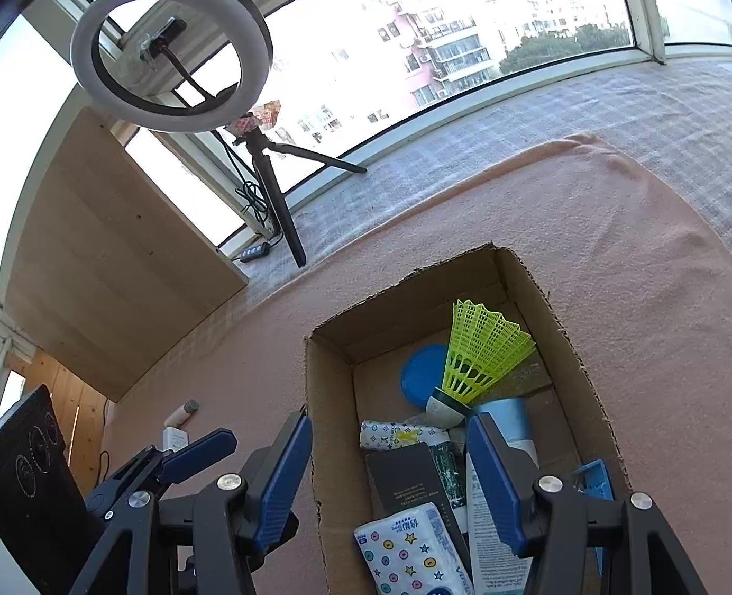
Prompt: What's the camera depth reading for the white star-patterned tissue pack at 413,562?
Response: 138 mm

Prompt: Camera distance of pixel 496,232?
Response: 297 mm

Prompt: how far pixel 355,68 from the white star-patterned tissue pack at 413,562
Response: 598 mm

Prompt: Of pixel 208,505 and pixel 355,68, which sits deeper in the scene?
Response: pixel 355,68

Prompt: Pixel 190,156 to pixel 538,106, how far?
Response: 529 mm

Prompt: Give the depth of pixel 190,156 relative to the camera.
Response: 405 mm

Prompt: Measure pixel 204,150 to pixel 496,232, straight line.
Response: 425 mm

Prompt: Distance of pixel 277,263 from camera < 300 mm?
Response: no

